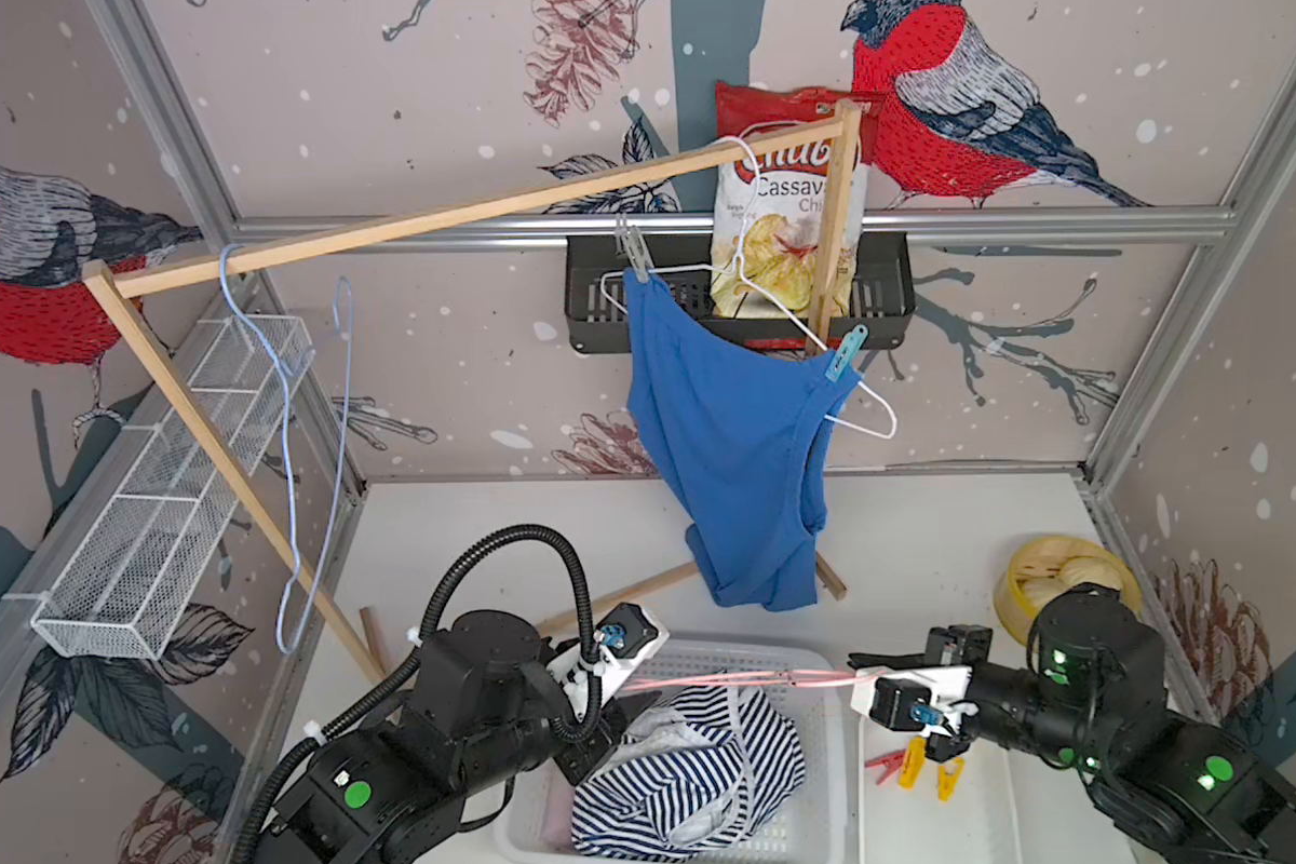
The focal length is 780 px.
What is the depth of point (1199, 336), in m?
1.041
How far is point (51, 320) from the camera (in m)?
0.712
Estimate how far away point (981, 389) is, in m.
1.205
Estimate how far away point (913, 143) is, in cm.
91.3
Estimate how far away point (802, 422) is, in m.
0.791
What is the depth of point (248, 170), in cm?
90.5
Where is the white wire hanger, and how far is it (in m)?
(605, 275), 0.878 m
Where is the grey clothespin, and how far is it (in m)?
(643, 264), 0.817 m
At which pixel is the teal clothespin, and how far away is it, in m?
(847, 349), 0.708 m
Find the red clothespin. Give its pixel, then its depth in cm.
(889, 764), 91.8 cm
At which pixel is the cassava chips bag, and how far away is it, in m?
(771, 217), 0.871 m
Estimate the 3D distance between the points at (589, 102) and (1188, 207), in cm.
72.6
